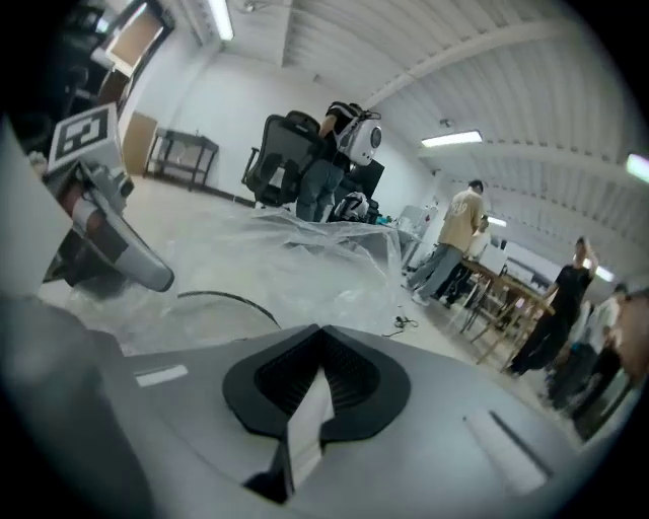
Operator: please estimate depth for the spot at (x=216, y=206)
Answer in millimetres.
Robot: 1763 mm.
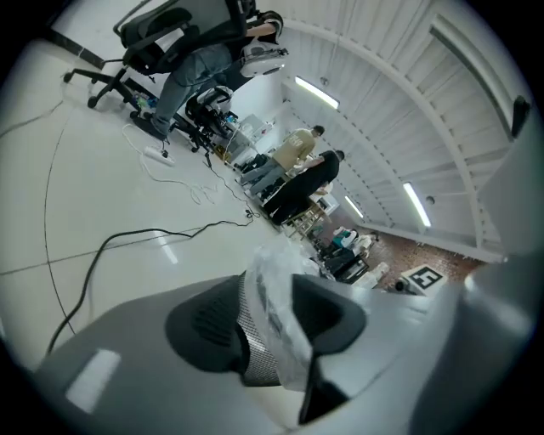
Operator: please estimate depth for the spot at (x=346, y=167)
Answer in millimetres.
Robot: 4002 mm.
